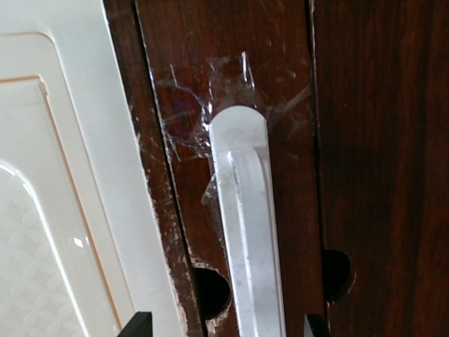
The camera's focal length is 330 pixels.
lateral move to align with the handle at 251,274 (centimeters; use signs: + is right) ... +1.4
hand-cam up/down offset from the gripper axis to the handle at 251,274 (centimeters; count down as positive) ... -0.9
TCP to the handle at 251,274 along tool axis (centimeters) ... 2.1
